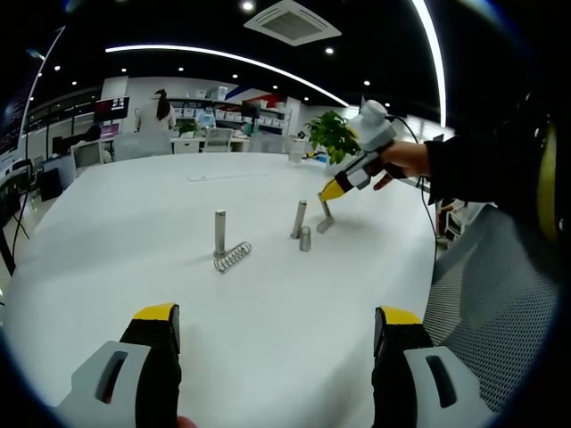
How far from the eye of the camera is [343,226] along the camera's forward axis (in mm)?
354

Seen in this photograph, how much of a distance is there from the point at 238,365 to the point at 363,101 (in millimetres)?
2525

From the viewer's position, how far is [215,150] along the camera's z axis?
9.438ft

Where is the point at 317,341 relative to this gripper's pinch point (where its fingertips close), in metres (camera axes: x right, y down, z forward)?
(0.027, 0.042, 0.019)

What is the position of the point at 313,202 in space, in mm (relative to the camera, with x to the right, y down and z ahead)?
(78, -46, 452)

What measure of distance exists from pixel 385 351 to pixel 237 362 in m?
0.102

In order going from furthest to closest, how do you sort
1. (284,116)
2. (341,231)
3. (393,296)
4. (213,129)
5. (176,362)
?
(284,116) → (213,129) → (341,231) → (393,296) → (176,362)

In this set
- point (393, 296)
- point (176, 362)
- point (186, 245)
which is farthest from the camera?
point (186, 245)

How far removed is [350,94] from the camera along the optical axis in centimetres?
467.9

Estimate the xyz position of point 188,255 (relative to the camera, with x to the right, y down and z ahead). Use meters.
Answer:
(-0.111, 0.040, 0.206)

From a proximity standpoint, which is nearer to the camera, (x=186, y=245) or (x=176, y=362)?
(x=176, y=362)

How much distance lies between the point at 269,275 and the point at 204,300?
77 mm

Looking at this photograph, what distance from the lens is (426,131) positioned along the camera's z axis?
387.0cm

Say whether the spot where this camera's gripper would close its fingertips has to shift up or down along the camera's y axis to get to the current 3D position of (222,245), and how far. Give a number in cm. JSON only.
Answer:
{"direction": "up", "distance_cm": 3.1}

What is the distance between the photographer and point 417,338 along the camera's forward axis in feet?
0.194

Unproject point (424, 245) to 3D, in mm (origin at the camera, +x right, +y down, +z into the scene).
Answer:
(324, 54, 336)

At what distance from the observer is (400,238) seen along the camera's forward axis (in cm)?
34.7

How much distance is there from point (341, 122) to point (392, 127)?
0.635 meters

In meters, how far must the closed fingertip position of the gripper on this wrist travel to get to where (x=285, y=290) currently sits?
0.071

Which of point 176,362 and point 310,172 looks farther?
point 310,172

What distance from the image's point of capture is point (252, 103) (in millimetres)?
3644

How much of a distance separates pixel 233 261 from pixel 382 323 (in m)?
0.169

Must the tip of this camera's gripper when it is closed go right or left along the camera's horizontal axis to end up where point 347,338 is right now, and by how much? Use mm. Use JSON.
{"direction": "right", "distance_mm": 56}

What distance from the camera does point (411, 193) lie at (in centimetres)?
100.2

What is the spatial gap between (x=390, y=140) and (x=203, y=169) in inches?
22.77

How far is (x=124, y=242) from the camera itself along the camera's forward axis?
0.193 m
